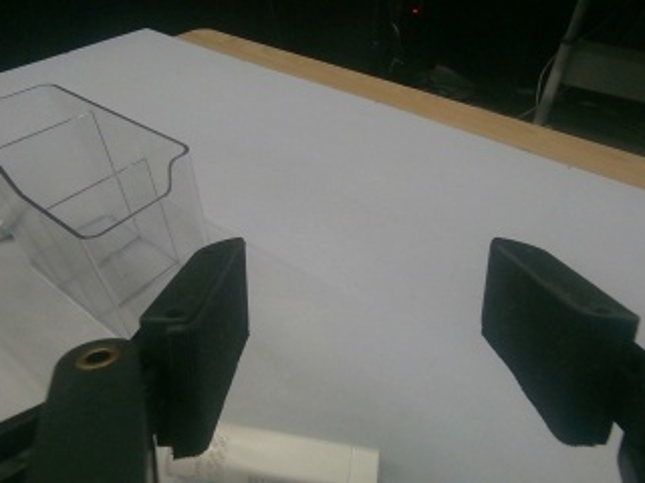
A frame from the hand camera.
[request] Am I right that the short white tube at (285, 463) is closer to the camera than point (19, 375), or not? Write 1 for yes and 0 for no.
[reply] 1
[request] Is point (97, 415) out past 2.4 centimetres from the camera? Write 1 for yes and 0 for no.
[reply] 1
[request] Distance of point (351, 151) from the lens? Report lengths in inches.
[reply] 15.6 inches
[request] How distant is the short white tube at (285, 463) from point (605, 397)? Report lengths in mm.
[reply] 138 millimetres
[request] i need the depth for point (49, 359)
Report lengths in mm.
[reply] 235 millimetres
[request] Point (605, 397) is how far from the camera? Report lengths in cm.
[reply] 6.9 centimetres
